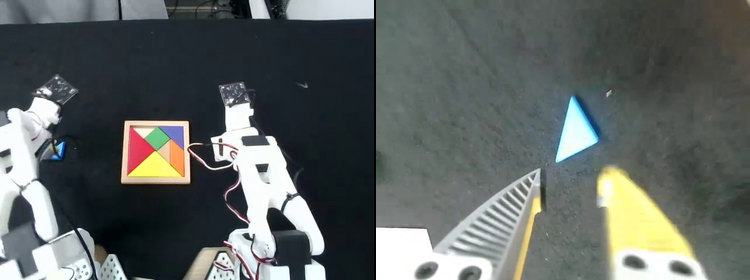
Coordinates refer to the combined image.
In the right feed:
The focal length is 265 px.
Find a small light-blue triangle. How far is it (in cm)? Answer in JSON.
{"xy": [576, 131], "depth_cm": 18.6}
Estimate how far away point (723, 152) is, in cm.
16.6
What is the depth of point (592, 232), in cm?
20.6
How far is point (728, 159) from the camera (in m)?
0.166
